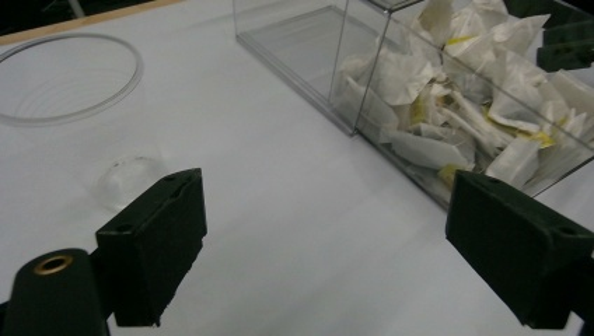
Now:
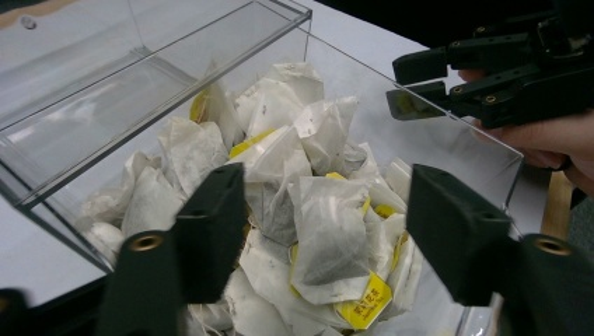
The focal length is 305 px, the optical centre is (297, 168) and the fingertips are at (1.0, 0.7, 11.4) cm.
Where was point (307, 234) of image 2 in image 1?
[505, 85]
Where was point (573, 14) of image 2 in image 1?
out of view
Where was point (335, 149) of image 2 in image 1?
[520, 51]
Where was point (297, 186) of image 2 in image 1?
[502, 57]
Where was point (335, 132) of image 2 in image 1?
[524, 38]
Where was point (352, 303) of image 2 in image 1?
[530, 133]
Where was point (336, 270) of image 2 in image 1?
[520, 113]
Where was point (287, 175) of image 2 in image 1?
[485, 61]
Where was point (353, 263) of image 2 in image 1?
[531, 114]
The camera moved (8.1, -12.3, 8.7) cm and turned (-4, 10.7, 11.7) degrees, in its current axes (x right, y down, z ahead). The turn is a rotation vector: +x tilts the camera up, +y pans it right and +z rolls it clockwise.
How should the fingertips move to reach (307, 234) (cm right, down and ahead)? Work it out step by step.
Same point in image 1: (505, 85)
Lens distortion: small
Corrected for the turn = (505, 85) rotated by (4, -10.7, -11.7) degrees = (414, 38)
Disparity in y = 38 - 234 = -196 px
Pixels from centre = 38 - 168 = -130 px
Depth = (focal length * move down - pixels from centre * move ahead) / disparity = (305 * (-12.3) - (-130) * 8.7) / (-196) = (-3751.5 - (-1131)) / (-196) = -2620.5 / (-196) = 13.4 cm
Right of the camera = (x - centre x) * depth / focal length = (307 - 297) * 13.4 / 305 = 0.4 cm
Down from the camera = (y - centre y) * depth / focal length = (234 - 168) * 13.4 / 305 = 2.9 cm
Offset = (right, down, depth) - fingertips = (0.4, 2.9, 13.4) - (1.0, 0.7, 11.4) = (-0.6, 2.2, 2.0) cm
Would the fingertips close on that exact spot? no
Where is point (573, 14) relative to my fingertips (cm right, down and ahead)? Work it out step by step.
Same point in image 1: out of view, so can't triangulate
Depth ≈ 16.6 cm
Right of the camera = (x - centre x) * depth / focal length = (573 - 297) * 16.6 / 305 = 15.0 cm
Down from the camera = (y - centre y) * depth / focal length = (14 - 168) * 16.6 / 305 = -8.4 cm
Offset = (right, down, depth) - fingertips = (15.0, -8.4, 16.6) - (1.0, 0.7, 11.4) = (14.0, -9.1, 5.2) cm
Would the fingertips close on that exact spot? no
